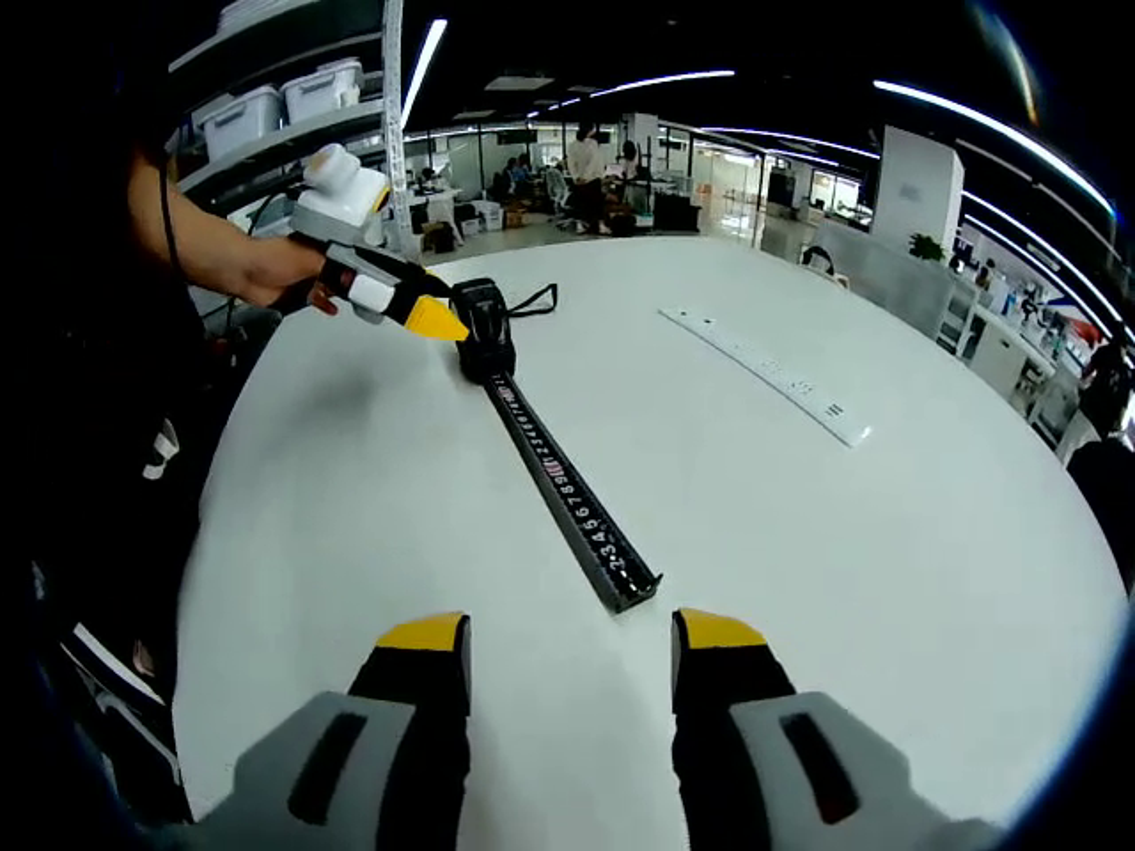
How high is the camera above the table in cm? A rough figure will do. 18
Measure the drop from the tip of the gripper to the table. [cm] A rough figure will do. 5
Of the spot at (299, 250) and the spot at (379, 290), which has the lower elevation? spot at (379, 290)
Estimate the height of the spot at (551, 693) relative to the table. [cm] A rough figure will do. 0
